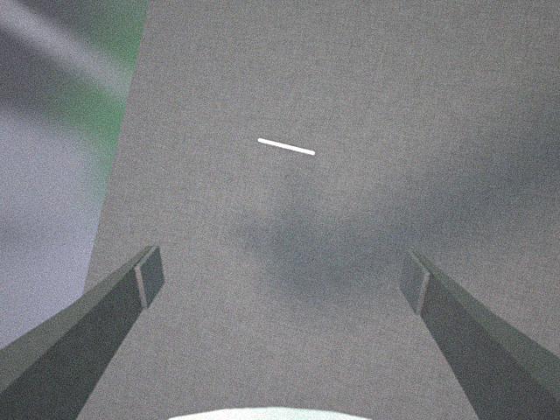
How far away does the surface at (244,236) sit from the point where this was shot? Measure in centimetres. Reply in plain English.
The distance from the camera to the surface at (244,236) is 37.9 centimetres.

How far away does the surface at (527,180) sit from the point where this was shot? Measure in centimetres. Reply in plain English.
The distance from the camera to the surface at (527,180) is 30.6 centimetres.

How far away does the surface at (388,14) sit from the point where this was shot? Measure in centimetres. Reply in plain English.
The distance from the camera to the surface at (388,14) is 34.9 centimetres.

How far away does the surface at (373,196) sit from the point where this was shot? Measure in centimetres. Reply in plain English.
The distance from the camera to the surface at (373,196) is 34.3 centimetres.

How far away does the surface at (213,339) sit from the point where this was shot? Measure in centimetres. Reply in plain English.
The distance from the camera to the surface at (213,339) is 38.3 centimetres.

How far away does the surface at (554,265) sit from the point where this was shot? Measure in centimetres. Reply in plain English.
The distance from the camera to the surface at (554,265) is 29.7 centimetres.

